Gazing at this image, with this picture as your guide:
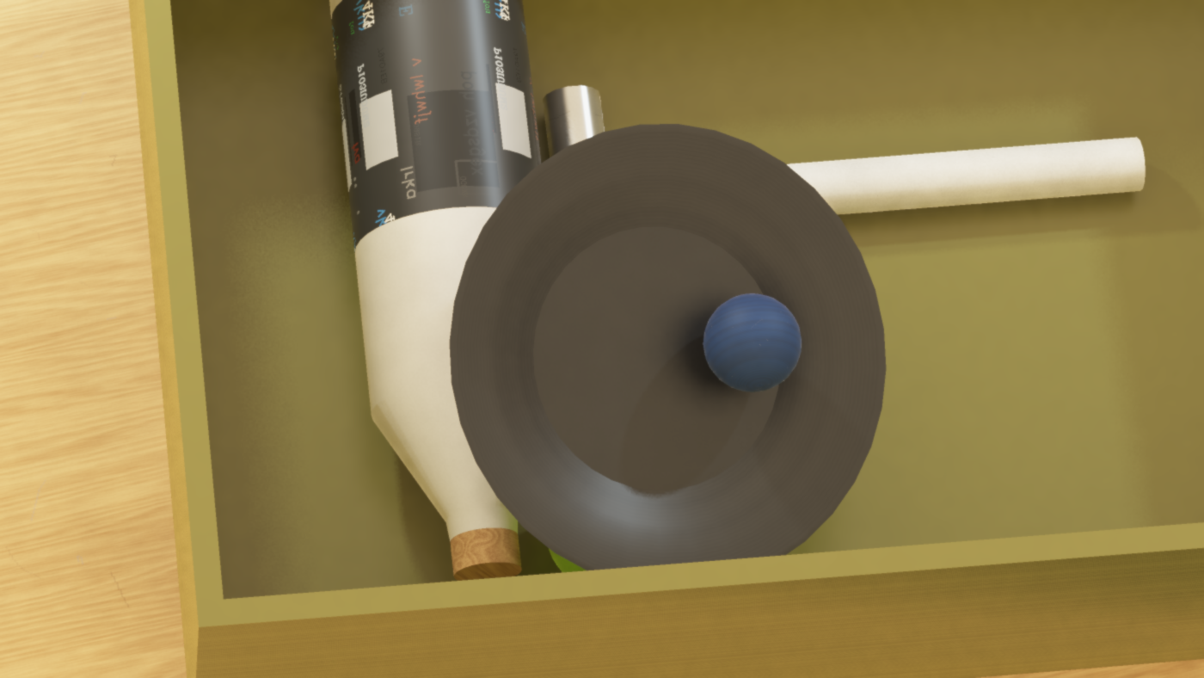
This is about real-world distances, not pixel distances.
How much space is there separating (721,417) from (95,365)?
0.293m

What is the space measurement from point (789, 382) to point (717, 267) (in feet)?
0.197

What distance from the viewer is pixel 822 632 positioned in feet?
7.173

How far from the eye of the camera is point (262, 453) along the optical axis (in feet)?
7.493

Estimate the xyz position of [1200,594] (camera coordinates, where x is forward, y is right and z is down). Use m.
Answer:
(2.196, 0.260, 0.111)

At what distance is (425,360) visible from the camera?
2219mm

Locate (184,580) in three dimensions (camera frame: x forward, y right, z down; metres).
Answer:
(2.193, -0.181, 0.105)

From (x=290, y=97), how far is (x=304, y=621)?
34.6cm

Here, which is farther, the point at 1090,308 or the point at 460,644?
the point at 1090,308

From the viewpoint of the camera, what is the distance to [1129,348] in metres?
2.340

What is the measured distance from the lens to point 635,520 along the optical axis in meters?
2.195

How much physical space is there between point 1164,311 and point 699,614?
32.9 cm

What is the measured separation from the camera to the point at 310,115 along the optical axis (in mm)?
2344

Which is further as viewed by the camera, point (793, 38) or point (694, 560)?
point (793, 38)

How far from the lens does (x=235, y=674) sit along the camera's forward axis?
2.148 m

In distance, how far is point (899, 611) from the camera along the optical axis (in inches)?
85.38

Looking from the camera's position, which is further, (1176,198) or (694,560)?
(1176,198)

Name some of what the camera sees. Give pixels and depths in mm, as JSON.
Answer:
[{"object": "ball", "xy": [752, 342], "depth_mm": 2182}]
